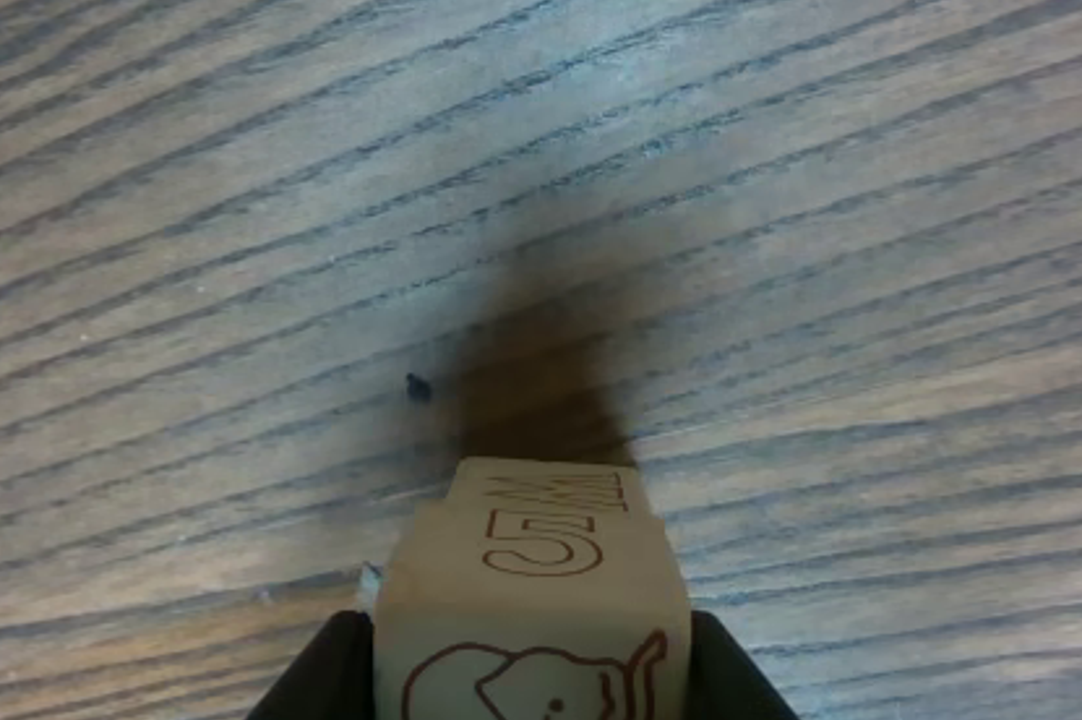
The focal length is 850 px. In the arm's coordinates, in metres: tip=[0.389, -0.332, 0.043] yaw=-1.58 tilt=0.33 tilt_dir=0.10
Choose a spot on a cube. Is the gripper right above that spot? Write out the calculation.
Cube: pixel (538, 556)
Where the gripper would land: (492, 664)
Error right in the image ≈ 0.005 m
Error up in the image ≈ 0.012 m
Image right, in the arm's axes = (cos(yaw), sin(yaw)) = (cos(-1.58), sin(-1.58)) = (-0.009, -1.000)
Image up, in the arm's axes = (-sin(yaw), cos(yaw)) = (1.000, -0.009)
Move = error right × image right + error up × image up = 0.005 × (-0.009, -1.000) + 0.012 × (1.000, -0.009) = (0.012, -0.005) m
Target = tip + move = (0.389, -0.332) + (0.012, -0.005) = (0.401, -0.337) m
Distance to move = √(0.012² + (-0.005)²) = 0.013 m
Lined up (within 0.02 m)? 0.013 < 0.02, so yes
